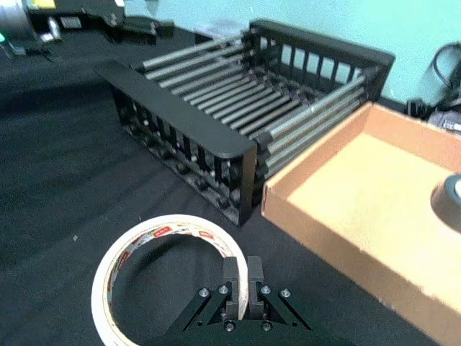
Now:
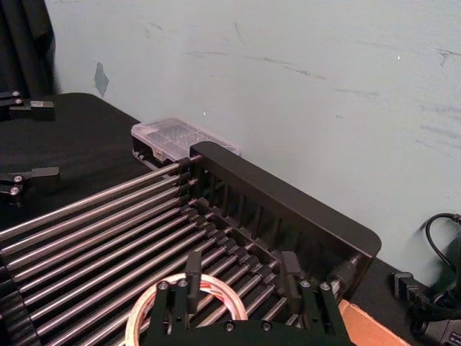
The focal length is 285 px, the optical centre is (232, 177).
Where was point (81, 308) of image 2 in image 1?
hidden
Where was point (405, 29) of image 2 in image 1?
out of view
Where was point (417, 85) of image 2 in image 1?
out of view
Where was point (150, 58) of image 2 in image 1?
out of view
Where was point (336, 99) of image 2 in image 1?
out of view
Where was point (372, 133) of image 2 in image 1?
out of view
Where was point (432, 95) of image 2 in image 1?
out of view
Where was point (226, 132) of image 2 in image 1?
hidden
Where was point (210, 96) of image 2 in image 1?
out of view
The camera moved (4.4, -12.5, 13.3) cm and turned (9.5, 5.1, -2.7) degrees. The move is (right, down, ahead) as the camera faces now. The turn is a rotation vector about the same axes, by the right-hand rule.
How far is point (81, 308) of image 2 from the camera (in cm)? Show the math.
Same point in image 1: hidden, so can't triangulate
Depth by eye ~ 23.0 cm
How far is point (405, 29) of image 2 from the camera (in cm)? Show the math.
Same point in image 1: out of view, so can't triangulate
Depth by eye ~ 23.6 cm
